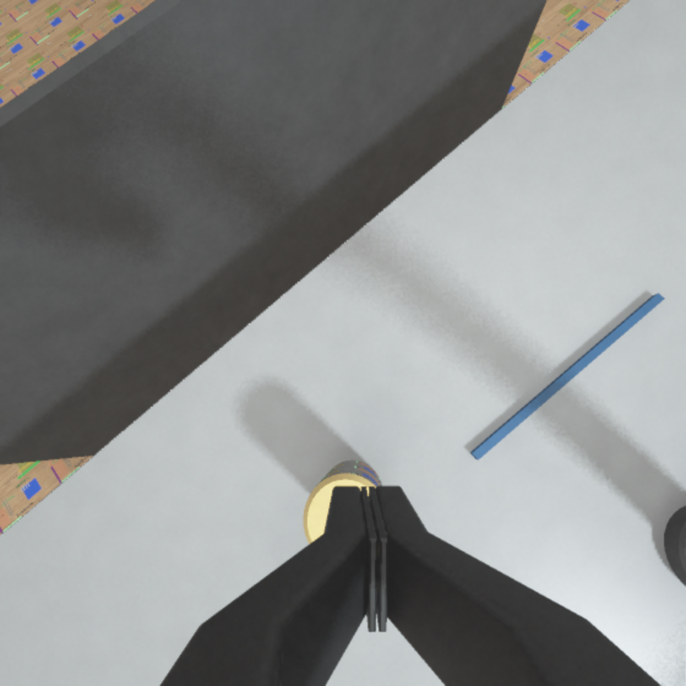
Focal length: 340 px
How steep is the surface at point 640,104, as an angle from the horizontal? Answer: 0°
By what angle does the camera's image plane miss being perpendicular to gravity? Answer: 15°
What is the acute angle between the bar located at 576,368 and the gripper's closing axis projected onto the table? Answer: 38°
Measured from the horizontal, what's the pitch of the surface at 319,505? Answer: 1°
